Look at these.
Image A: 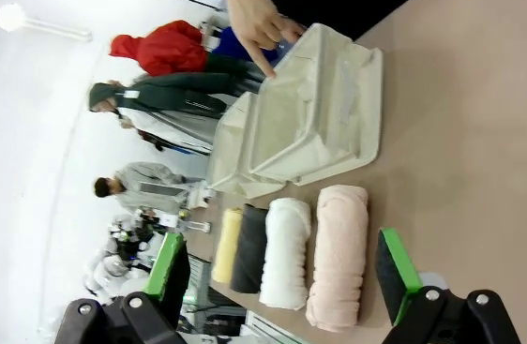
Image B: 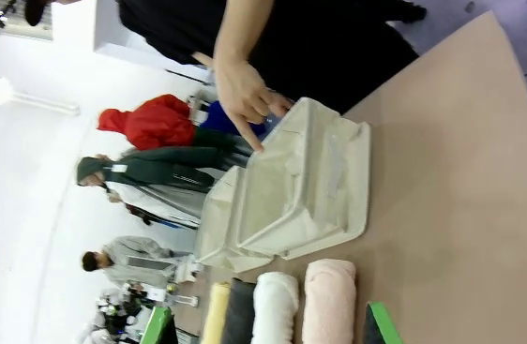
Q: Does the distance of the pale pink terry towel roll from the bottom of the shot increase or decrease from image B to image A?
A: Increase.
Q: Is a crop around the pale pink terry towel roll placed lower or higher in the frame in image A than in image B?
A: Higher.
